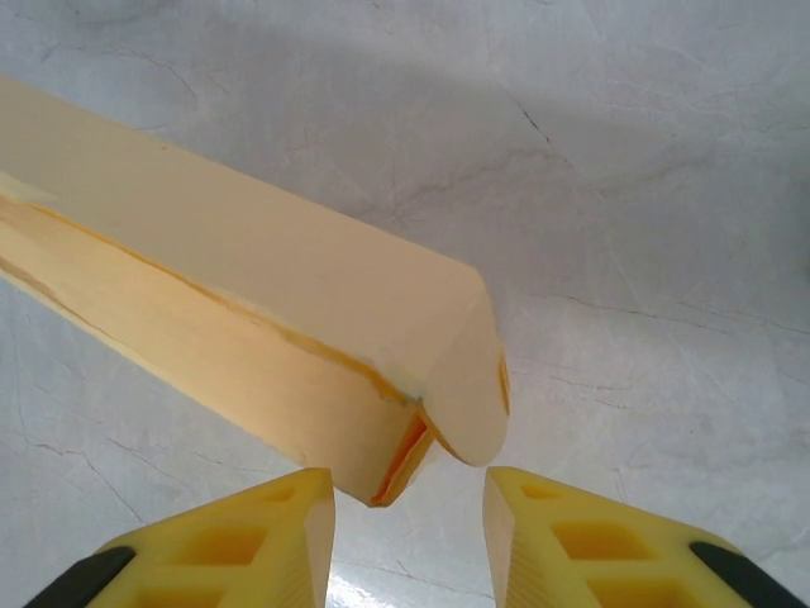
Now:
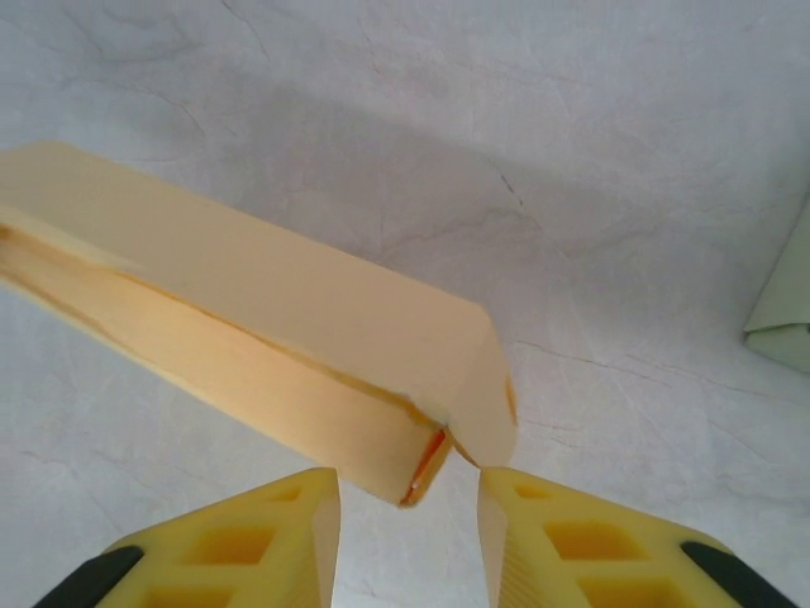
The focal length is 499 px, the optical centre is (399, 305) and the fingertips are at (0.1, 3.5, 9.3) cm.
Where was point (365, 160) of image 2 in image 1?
[369, 107]
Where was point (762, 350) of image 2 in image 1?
out of view
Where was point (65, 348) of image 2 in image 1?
[70, 336]
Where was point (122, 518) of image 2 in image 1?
[142, 508]
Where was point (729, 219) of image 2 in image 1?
[794, 137]
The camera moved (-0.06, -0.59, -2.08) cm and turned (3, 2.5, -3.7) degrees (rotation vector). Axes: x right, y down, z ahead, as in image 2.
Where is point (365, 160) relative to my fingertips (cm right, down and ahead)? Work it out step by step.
Same point in image 1: (369, 107)
Lens distortion: small
Corrected for the turn = (369, 107) rotated by (-3, -2.5, 3.7) degrees = (360, 134)
Parallax in y = 134 − 160 = -26 px
Pixels from centre = 134 − 305 = -171 px
Depth = (focal length × move down − pixels from centre × move ahead) ÷ parallax = (499 × (-0.59) − (-171) × (-2.08)) ÷ (-26) = (-294.41 − 355.68) ÷ (-26) = -650.09 ÷ (-26) = 25.0 cm
Right of the camera = (x − centre x) × depth ÷ focal length = (365 − 399) × 25.0 ÷ 499 = -1.7 cm
Down from the camera = (y − centre y) × depth ÷ focal length = (160 − 305) × 25.0 ÷ 499 = -7.3 cm
From the fingertips = (right, down, depth) − fingertips = (-1.7, -7.3, 25.0) − (0.1, 3.5, 9.3) = (-1.8, -10.8, 15.7) cm
Between the fingers? no
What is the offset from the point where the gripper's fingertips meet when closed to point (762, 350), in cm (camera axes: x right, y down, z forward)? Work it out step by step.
Same point in image 1: out of view, so can't triangulate
Depth ≈ 19.8 cm
Right of the camera ≈ 14.6 cm
Down from the camera ≈ 1.8 cm
From the fingertips = (right, down, depth) − fingertips = (14.6, 1.8, 19.8) − (0.1, 3.5, 9.3) = (14.5, -1.7, 10.5) cm
Between the fingers? no
